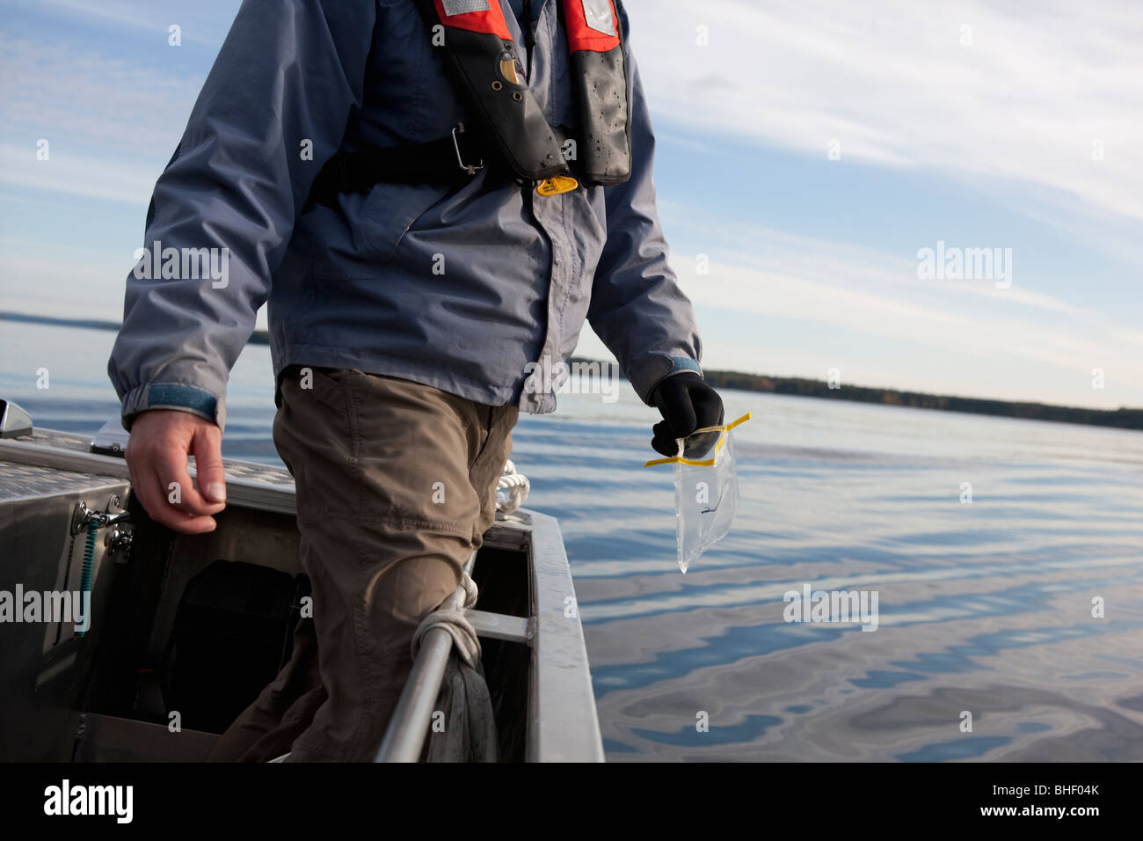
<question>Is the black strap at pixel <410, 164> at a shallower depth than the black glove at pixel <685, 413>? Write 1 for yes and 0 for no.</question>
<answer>1</answer>
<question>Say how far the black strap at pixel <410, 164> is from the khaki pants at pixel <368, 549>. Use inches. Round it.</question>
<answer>20 in</answer>
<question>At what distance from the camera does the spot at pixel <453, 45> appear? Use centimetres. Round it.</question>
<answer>174 cm</answer>
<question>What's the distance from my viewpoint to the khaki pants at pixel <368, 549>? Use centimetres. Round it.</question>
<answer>162 cm</answer>
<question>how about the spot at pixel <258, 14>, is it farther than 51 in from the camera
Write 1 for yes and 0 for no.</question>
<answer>1</answer>
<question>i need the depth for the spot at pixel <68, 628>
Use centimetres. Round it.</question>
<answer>223 cm</answer>
